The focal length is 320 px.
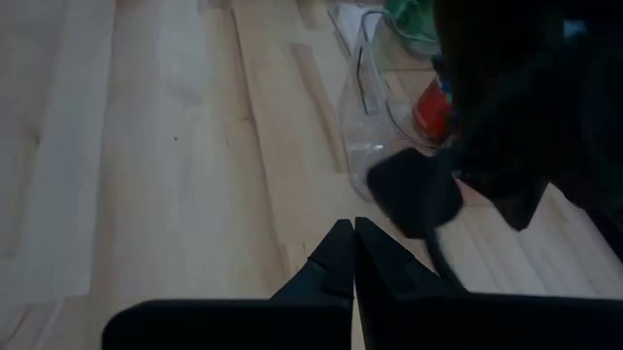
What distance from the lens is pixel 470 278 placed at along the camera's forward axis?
0.991 feet

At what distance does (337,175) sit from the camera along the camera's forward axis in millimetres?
326

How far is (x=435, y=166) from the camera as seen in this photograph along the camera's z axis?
0.624 ft

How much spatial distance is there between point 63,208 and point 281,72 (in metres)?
0.260

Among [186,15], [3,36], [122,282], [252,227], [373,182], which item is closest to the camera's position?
[373,182]

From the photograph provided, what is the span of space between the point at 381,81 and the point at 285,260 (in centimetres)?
27.8

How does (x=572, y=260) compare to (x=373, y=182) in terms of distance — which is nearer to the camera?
(x=373, y=182)

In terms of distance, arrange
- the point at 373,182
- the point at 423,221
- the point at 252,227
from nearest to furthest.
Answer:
1. the point at 423,221
2. the point at 373,182
3. the point at 252,227

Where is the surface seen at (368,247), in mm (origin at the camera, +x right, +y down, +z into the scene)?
(13, 18, 80)

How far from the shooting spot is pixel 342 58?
428 mm

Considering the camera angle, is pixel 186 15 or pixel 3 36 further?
pixel 186 15

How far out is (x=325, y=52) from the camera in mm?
426

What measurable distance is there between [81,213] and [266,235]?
146 millimetres

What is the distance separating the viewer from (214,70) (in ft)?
1.179

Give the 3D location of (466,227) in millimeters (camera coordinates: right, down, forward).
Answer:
(160, 52, 334)

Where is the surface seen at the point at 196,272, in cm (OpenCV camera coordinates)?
(-9.3, 7.4, 24.5)

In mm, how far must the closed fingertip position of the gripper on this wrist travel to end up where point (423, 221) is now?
87

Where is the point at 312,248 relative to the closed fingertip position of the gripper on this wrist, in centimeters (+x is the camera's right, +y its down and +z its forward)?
(-1.3, 4.4, 17.0)

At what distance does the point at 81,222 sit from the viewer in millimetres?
243

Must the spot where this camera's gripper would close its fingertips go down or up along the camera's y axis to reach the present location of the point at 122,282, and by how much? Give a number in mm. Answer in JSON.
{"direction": "down", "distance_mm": 58}

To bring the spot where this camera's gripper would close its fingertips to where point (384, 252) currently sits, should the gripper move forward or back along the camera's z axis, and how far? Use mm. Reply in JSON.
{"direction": "back", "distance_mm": 32}

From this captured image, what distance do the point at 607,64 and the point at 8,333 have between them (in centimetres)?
35.4

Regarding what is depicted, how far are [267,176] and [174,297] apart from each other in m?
0.130

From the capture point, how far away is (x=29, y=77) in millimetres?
296

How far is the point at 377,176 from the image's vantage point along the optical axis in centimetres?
20.9

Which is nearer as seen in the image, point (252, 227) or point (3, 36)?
point (252, 227)

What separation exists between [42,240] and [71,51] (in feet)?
0.683
